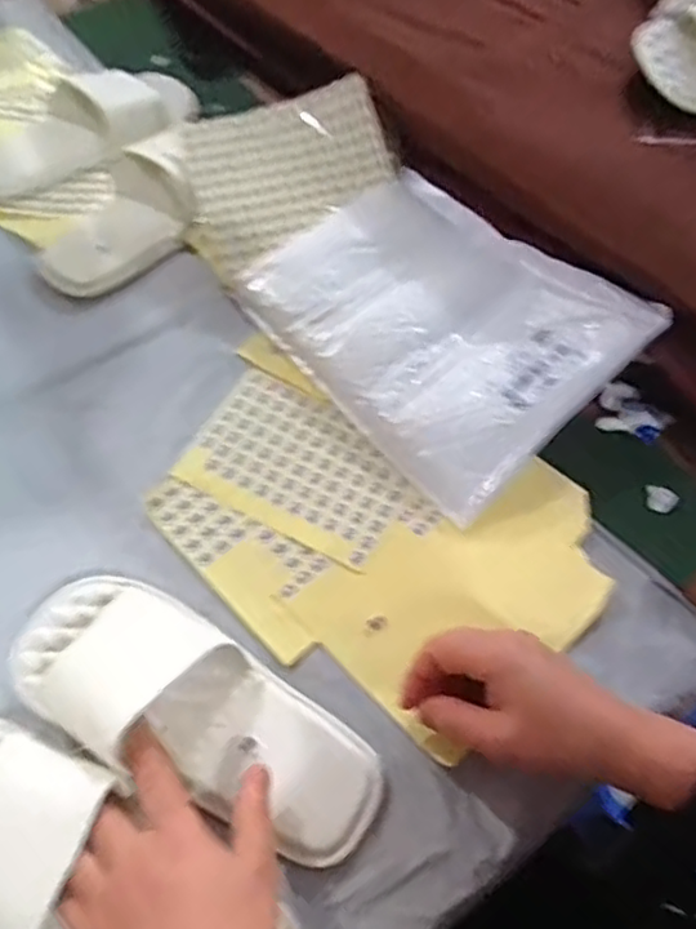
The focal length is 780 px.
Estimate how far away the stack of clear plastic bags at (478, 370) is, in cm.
60.2
